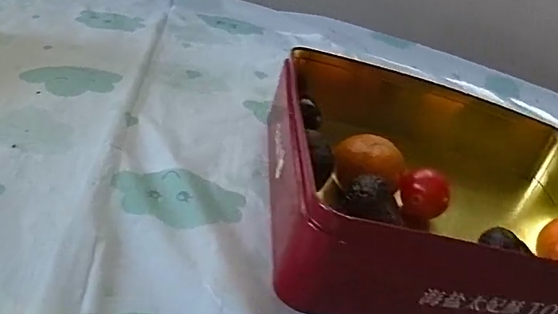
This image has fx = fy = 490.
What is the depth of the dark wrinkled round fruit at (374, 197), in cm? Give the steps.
True size ≈ 2.6 cm
Edge pixels: (344, 192), (396, 202)
Size in the image = sqrt((396 - 344)^2 + (202 - 192)^2) = 53 px
Distance from the camera = focal length * true size / size in the image = 490 * 2.6 / 53 = 24.0 cm
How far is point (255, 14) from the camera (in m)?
0.50
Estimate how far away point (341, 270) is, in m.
0.18
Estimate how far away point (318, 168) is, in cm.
24.2
